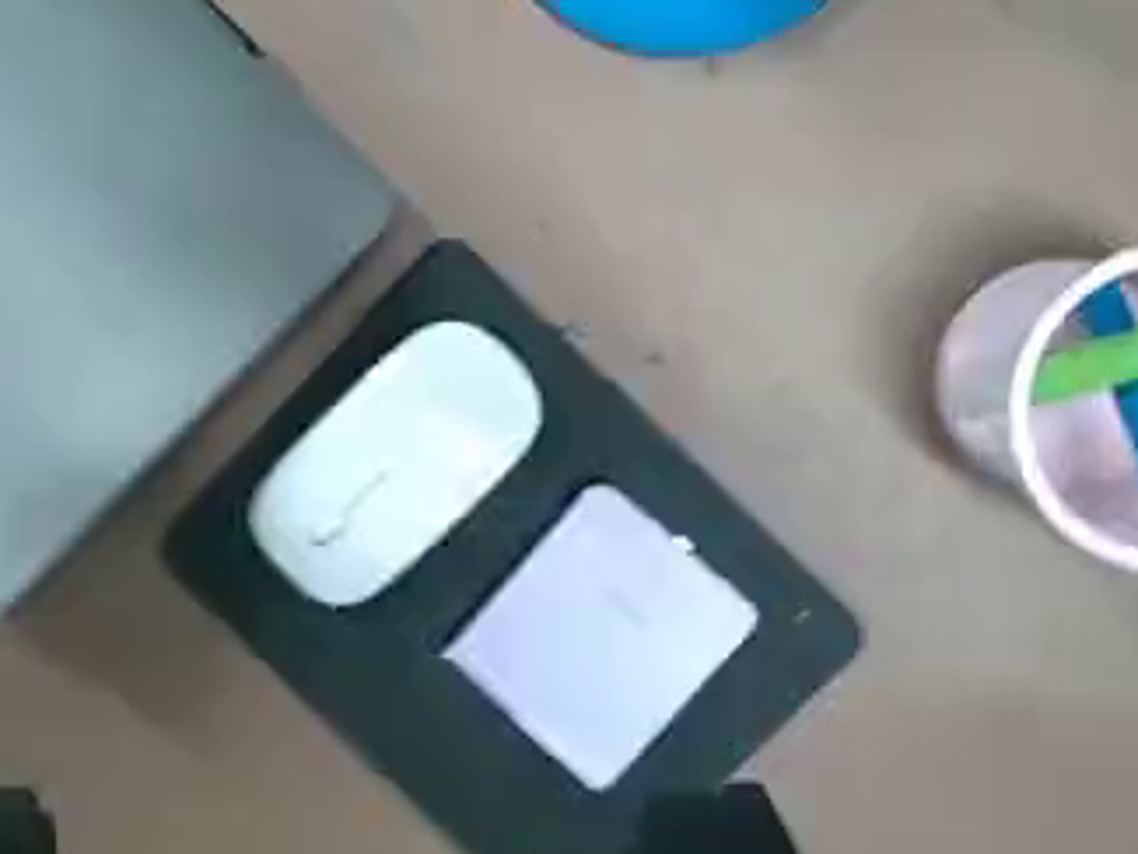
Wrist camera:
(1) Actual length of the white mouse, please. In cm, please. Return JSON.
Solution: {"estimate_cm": 11.1}
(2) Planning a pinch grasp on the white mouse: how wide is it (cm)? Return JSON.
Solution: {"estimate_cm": 5.9}
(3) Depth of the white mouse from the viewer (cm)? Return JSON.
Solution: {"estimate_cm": 46.1}
